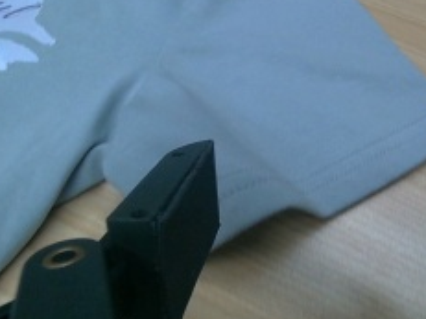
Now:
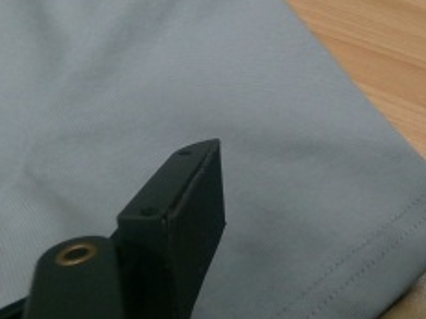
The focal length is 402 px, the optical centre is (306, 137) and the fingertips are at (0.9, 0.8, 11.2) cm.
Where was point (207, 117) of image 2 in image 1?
[278, 48]
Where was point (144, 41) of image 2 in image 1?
out of view
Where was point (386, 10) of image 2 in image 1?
out of view
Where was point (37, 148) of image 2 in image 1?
[167, 54]
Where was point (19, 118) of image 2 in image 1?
[154, 37]
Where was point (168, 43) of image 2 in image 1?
[253, 0]
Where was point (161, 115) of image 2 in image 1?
[247, 44]
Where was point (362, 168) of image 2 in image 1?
[389, 92]
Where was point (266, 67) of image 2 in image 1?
[323, 22]
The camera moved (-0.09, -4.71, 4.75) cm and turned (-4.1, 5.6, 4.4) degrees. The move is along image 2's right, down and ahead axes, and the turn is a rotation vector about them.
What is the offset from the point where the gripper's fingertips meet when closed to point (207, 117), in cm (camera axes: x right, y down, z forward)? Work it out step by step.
Same point in image 1: (278, 48)
Lens distortion: small
With the camera's turn undone = (278, 48) rotated by (4.1, -5.6, -4.4) degrees = (229, 20)
Parallax in y = 20 - 117 = -97 px
Pixels from centre = 20 - 137 = -117 px
Depth = (focal length * move down - pixels from centre * move ahead) / parallax = (402 * (-4.71) - (-117) * 4.75) / (-97) = (-1893.42 - (-555.75)) / (-97) = -1337.67 / (-97) = 13.8 cm
Right of the camera = (x - centre x) * depth / focal length = (207 - 306) * 13.8 / 402 = -3.4 cm
Down from the camera = (y - centre y) * depth / focal length = (117 - 137) * 13.8 / 402 = -0.7 cm
From the fingertips = (right, down, depth) - fingertips = (-3.4, -0.7, 13.8) - (0.9, 0.8, 11.2) = (-4.3, -1.5, 2.6) cm
Between the fingers? no
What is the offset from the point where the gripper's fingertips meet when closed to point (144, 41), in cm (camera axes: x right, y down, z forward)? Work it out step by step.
Same point in image 1: out of view, so can't triangulate
Depth ≈ 14.9 cm
Right of the camera = (x - centre x) * depth / focal length = (144 - 306) * 14.9 / 402 = -6.0 cm
Down from the camera = (y - centre y) * depth / focal length = (41 - 137) * 14.9 / 402 = -3.6 cm
From the fingertips = (right, down, depth) - fingertips = (-6.0, -3.6, 14.9) - (0.9, 0.8, 11.2) = (-6.9, -4.4, 3.7) cm
Between the fingers? no
